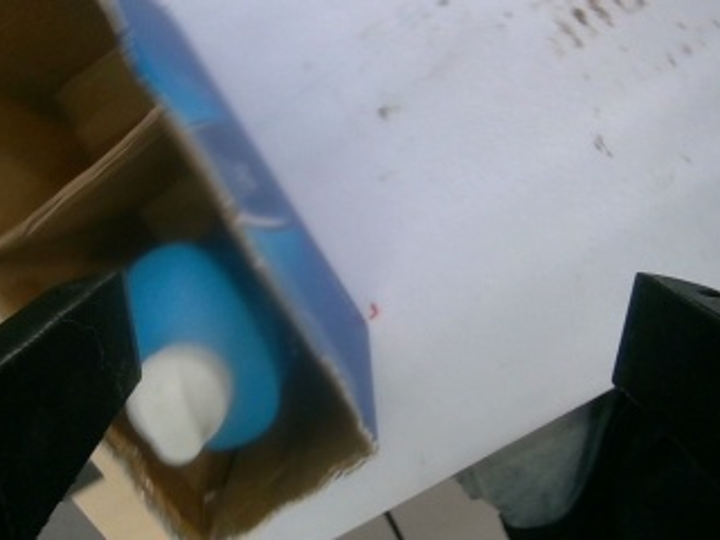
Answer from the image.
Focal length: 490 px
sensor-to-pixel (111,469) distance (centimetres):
39
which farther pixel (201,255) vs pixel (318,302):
pixel (318,302)
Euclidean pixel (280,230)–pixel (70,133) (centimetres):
18
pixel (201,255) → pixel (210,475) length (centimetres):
12
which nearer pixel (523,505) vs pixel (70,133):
pixel (70,133)
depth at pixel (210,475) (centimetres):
23
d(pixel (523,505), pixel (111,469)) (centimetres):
38
